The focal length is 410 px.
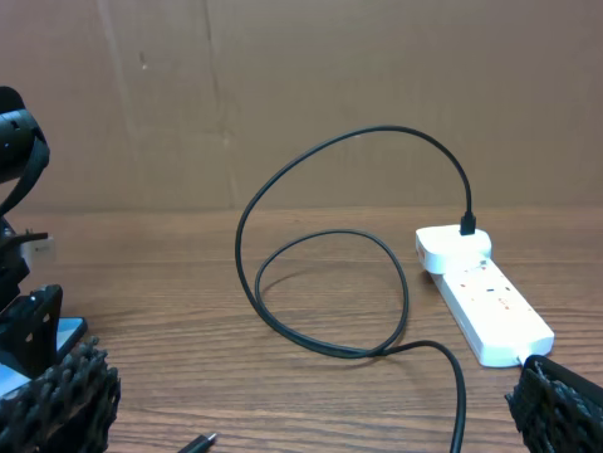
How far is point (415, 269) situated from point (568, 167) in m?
0.306

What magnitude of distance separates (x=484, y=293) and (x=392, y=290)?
3.69 inches

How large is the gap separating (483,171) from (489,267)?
22.7 cm

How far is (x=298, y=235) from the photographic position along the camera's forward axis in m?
0.553

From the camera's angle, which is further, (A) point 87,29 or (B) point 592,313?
(A) point 87,29

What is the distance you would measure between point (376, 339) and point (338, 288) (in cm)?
8.5

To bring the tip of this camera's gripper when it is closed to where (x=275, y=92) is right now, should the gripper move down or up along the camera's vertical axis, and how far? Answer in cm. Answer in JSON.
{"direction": "up", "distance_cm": 21.9}

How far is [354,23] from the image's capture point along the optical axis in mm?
514

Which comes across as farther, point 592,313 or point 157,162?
point 157,162

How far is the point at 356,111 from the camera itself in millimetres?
564

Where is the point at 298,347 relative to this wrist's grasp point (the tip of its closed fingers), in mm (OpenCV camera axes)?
(-7, 73, 267)

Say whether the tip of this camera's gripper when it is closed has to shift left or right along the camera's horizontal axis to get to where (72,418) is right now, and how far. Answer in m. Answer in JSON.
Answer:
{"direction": "left", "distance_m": 0.048}

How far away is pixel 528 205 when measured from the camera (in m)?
0.588

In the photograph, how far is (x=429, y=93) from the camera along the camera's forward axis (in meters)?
0.541

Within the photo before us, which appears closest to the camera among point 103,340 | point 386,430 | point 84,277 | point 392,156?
point 386,430

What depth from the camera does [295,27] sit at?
0.524 meters

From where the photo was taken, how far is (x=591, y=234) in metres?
0.499

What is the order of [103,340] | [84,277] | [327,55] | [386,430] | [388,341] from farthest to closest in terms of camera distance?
[327,55] → [84,277] → [103,340] → [388,341] → [386,430]

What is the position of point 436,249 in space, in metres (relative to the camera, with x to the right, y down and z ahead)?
(0.136, 0.023, 0.404)

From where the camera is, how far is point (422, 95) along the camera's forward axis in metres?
0.543

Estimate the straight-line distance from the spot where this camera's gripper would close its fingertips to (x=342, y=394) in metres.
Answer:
0.238

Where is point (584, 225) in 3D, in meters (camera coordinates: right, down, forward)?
(0.377, -0.001, 0.520)

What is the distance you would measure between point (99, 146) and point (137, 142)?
0.201 feet

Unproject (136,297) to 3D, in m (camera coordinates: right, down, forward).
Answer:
(-0.178, 0.077, 0.451)

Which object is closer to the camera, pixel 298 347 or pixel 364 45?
pixel 298 347

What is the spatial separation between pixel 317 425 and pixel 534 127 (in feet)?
1.605

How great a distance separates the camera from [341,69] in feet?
1.775
